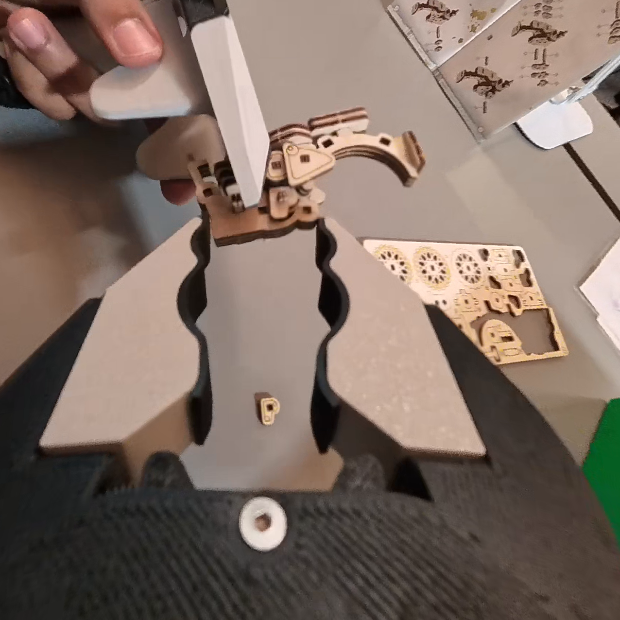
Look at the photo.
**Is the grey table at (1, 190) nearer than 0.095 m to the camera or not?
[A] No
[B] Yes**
A

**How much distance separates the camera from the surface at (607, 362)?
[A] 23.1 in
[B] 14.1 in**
B

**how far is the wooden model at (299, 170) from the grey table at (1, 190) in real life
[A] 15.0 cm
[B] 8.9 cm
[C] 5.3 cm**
A

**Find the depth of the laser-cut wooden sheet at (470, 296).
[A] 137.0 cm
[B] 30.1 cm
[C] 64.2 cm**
B

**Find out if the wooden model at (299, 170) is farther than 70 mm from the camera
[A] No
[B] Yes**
B

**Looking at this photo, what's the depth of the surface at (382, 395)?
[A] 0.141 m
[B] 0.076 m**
B

